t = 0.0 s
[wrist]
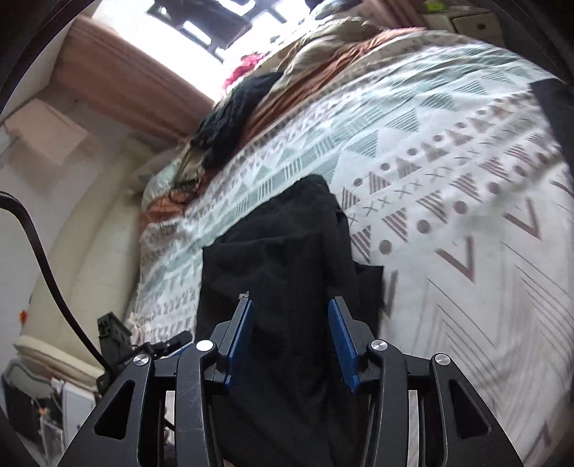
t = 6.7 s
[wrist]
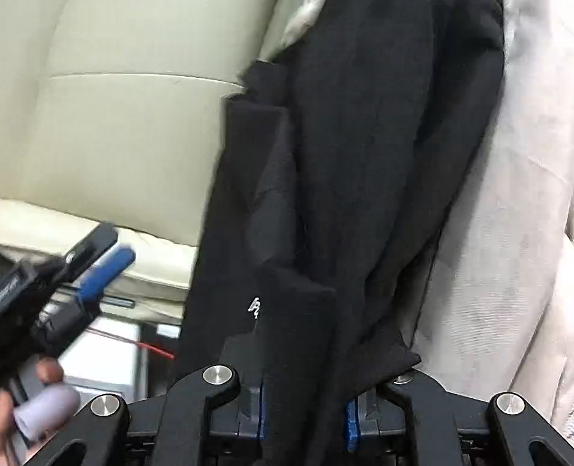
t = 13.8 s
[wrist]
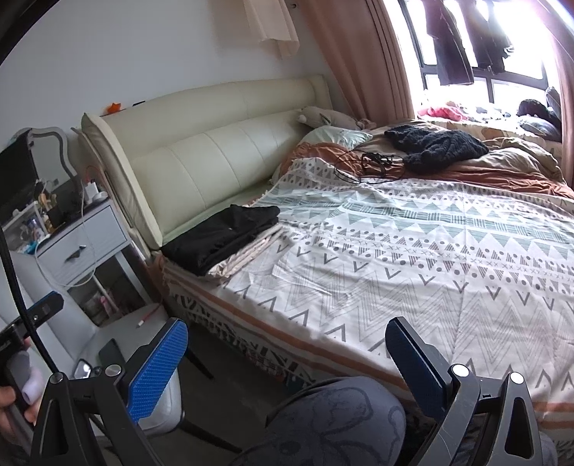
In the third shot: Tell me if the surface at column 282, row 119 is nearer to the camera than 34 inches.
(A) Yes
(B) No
B
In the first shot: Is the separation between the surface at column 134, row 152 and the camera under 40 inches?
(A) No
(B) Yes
A
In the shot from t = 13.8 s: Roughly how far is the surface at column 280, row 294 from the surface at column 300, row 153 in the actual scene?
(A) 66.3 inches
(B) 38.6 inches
B
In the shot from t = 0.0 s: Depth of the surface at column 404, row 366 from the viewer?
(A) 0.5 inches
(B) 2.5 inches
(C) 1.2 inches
B
